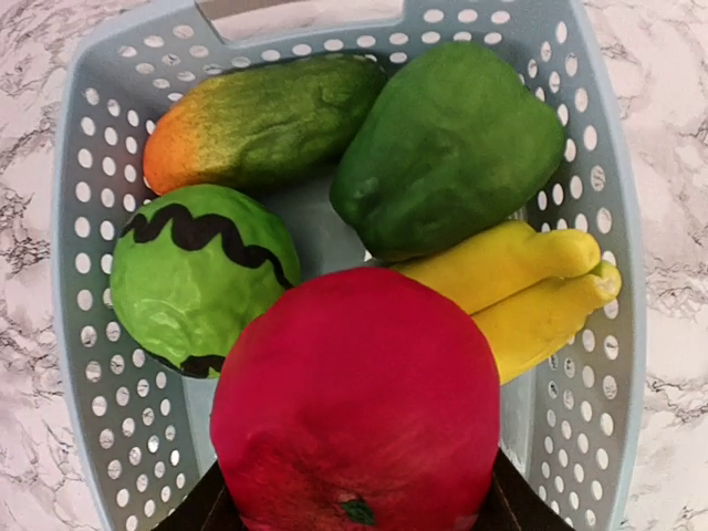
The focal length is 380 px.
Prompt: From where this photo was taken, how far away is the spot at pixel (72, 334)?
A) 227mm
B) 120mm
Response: B

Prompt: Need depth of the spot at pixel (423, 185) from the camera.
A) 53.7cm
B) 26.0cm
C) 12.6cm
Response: C

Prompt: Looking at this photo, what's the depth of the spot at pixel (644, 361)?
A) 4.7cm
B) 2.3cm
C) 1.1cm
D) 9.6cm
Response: D

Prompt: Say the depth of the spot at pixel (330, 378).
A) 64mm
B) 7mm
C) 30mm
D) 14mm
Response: A

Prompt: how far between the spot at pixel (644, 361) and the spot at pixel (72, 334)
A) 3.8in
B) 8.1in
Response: B

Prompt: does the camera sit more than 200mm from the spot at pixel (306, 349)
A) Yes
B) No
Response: B

